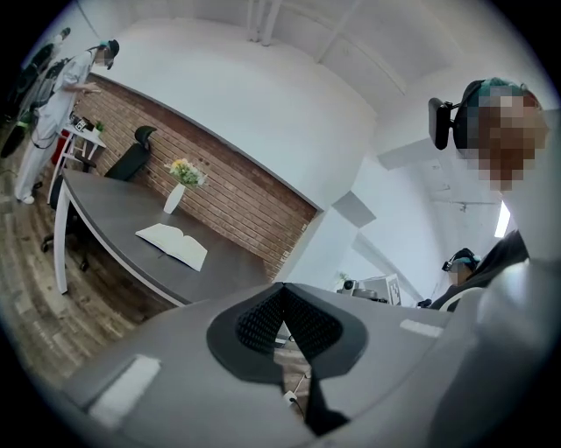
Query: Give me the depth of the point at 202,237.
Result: about 769 mm
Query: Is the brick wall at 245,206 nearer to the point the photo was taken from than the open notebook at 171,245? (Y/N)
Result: N
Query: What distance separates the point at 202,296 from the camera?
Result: about 347 mm
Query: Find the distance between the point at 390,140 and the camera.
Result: about 901 mm
